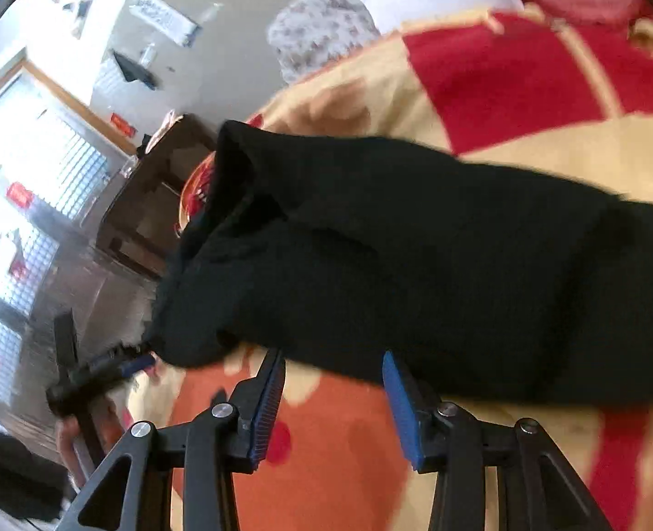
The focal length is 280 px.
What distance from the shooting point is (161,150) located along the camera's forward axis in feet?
4.478

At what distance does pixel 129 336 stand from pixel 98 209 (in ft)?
3.555

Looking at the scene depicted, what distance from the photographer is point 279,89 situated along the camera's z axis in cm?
119.2

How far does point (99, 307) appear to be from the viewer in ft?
5.556

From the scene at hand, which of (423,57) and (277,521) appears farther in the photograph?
(423,57)

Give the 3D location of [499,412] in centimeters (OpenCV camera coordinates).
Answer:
(7.4, 6.1, 9.1)

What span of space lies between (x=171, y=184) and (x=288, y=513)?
2590 mm

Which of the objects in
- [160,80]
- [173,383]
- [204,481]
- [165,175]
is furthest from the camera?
[165,175]

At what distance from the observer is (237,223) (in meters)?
0.260

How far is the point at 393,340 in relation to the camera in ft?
0.412

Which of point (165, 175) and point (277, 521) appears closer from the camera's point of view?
point (277, 521)

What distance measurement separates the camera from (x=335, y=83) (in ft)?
1.067

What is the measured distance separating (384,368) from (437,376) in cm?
2.5

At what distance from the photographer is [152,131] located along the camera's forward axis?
5.575 feet

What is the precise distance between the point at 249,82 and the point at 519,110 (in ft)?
4.704

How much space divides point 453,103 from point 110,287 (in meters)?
2.461

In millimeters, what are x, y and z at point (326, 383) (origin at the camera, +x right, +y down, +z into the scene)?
(0, 67, 151)

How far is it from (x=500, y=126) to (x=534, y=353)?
150 mm

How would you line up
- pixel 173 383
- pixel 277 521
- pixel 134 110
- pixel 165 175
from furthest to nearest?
1. pixel 165 175
2. pixel 134 110
3. pixel 173 383
4. pixel 277 521

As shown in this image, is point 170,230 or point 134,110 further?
point 170,230

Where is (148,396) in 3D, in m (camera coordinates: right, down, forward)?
(-0.241, 0.172, 0.295)

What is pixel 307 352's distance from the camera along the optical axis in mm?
158

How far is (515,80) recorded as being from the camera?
13.0cm
